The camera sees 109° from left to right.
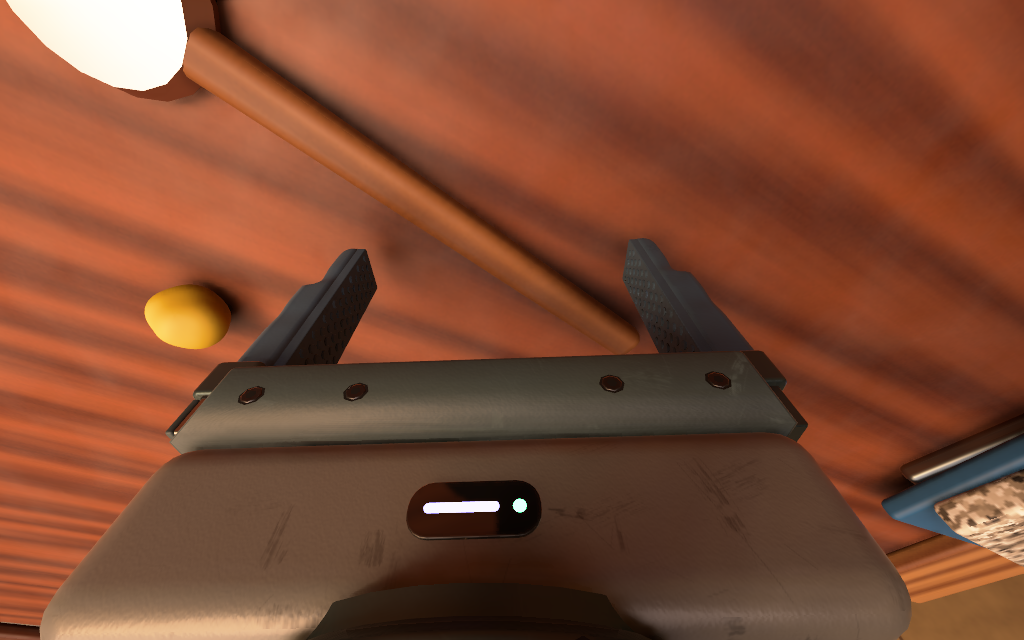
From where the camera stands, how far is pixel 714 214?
0.544 ft

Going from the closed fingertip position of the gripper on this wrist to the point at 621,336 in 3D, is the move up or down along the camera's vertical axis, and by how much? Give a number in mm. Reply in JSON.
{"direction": "down", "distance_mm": 33}

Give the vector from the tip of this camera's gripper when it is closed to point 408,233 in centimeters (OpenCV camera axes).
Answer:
(-4.2, -1.5, 0.7)

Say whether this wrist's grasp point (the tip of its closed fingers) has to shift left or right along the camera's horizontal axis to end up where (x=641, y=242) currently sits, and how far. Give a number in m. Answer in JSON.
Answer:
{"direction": "right", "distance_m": 0.059}

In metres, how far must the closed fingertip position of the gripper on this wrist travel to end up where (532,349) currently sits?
0.068

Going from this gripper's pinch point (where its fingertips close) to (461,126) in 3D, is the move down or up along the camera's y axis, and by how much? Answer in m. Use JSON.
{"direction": "up", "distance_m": 0.051}

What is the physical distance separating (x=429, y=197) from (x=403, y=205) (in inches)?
0.43

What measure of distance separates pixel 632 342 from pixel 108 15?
228mm

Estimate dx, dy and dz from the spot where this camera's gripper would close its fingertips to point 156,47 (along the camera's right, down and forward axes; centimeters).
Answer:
(-10.6, -6.1, -4.6)

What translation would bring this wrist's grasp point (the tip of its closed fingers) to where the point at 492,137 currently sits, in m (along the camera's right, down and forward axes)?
(-0.002, -0.048, -0.016)

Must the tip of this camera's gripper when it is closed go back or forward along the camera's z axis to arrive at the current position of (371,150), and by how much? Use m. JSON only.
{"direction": "back", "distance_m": 0.024}

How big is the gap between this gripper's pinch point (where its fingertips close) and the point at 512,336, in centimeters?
5.7

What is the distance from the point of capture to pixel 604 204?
0.533 feet

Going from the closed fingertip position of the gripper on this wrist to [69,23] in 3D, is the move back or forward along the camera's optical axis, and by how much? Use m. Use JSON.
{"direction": "back", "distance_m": 0.050}

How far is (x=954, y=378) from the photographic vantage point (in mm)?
232

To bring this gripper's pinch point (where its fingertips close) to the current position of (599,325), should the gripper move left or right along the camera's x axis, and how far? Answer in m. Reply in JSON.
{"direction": "right", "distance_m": 0.050}

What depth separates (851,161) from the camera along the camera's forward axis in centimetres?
15.3

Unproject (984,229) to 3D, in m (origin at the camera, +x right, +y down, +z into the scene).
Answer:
(0.221, -0.042, 0.172)

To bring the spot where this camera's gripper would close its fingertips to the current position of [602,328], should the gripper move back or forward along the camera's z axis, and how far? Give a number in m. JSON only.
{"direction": "forward", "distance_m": 0.024}
